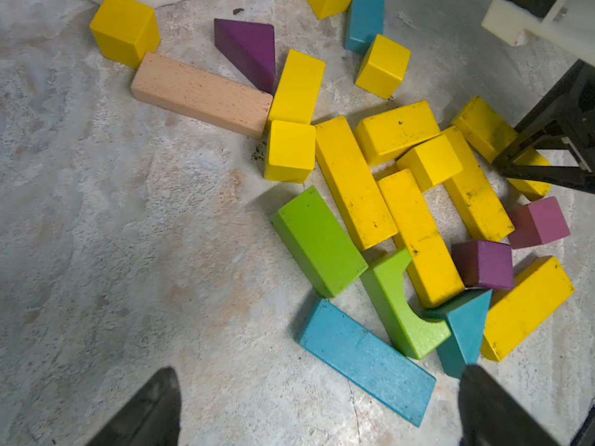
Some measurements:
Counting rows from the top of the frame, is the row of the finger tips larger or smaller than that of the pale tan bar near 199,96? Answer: larger
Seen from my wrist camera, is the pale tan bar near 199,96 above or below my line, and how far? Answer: 0.028 m up
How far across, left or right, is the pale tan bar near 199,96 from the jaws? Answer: 0.081 m to the left
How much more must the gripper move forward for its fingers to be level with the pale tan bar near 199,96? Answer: 0.172 m
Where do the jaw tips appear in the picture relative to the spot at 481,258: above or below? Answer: below
